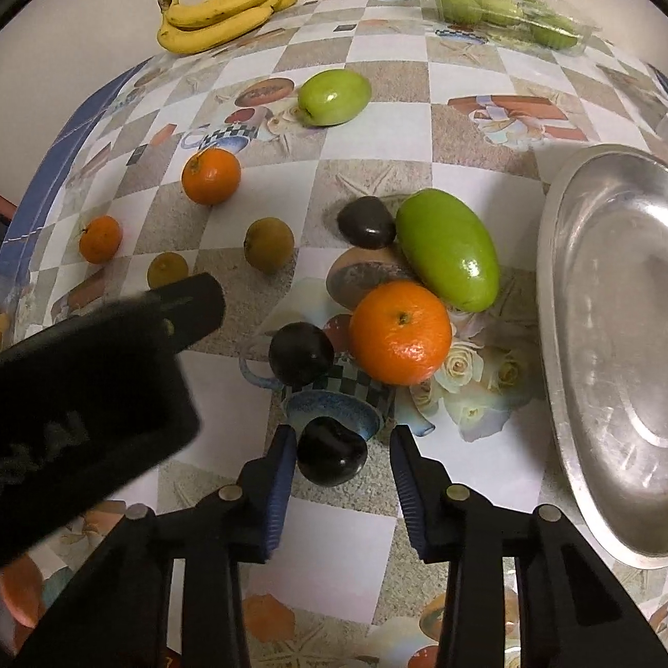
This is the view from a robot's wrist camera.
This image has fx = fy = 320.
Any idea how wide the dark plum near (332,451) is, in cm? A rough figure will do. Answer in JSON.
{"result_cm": 3}
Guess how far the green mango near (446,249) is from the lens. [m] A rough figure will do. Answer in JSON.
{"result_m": 0.11}
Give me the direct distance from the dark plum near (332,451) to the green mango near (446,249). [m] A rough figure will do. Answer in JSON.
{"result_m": 0.09}
